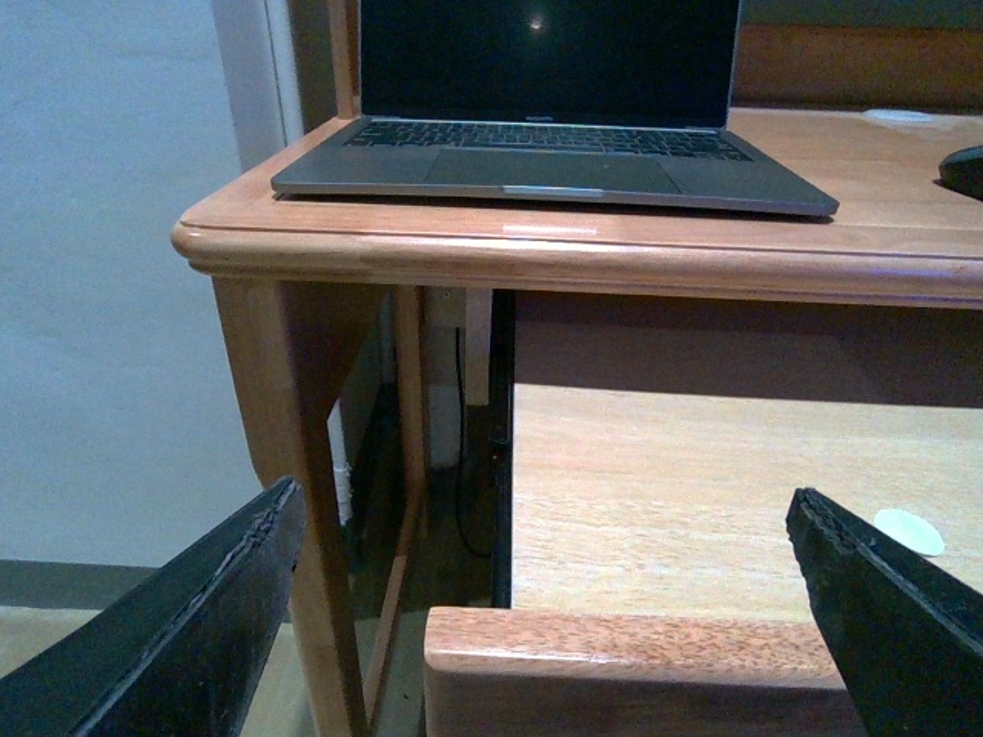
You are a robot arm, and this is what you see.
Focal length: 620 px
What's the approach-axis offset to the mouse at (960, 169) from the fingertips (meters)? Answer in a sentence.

Measured along the approach axis, the fingertips are short of the mouse at (960, 169) by 0.331 m.

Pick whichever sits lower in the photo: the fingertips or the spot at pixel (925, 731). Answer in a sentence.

The spot at pixel (925, 731) is lower in the photo.

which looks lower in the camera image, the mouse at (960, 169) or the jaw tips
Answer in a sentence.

The jaw tips are lower in the camera image.

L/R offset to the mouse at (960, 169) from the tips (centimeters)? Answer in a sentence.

The sideways correction needed to align the end effector with the mouse at (960, 169) is 29.7 cm right.

